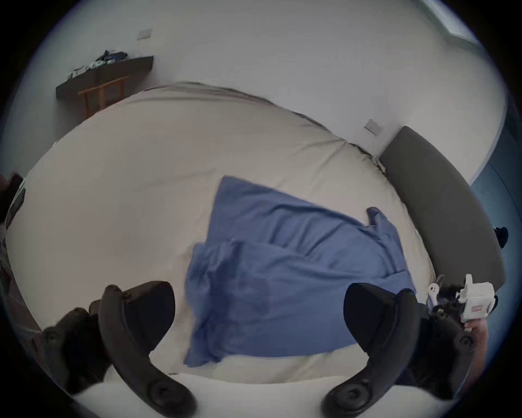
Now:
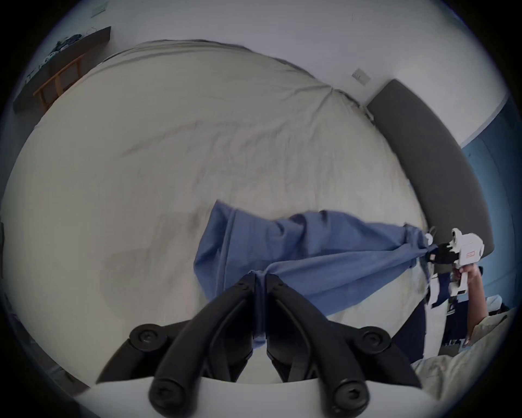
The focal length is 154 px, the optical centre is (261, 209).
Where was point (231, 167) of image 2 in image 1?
[231, 213]
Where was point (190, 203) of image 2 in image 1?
[191, 237]
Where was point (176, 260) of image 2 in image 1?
[169, 279]
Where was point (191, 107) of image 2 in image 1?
[207, 156]
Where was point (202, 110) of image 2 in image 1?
[216, 160]
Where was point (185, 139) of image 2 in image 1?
[198, 184]
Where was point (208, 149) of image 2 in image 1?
[214, 195]
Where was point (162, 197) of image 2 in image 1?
[170, 228]
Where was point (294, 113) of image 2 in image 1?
[300, 168]
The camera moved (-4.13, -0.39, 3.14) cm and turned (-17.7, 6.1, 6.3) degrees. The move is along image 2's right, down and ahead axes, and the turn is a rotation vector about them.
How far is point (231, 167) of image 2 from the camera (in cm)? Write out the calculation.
Same point in image 1: (231, 213)
Lens distortion: small
Without the rotation = (231, 213) rotated by (17.7, -6.1, -6.3) degrees = (210, 168)
Disparity in x = 210 - 231 = -21 px
Pixels from centre = 210 - 261 = -51 px
Depth = (focal length * move right - pixels from centre * move ahead) / disparity = (154 * (-4.13) - (-51) * 3.14) / (-21) = (-636.02 - (-160.14)) / (-21) = -475.88 / (-21) = 22.7 cm
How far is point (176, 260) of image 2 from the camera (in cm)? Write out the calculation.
Same point in image 1: (169, 279)
Lens distortion: too large to triangulate
Depth by eye: about 15.4 cm
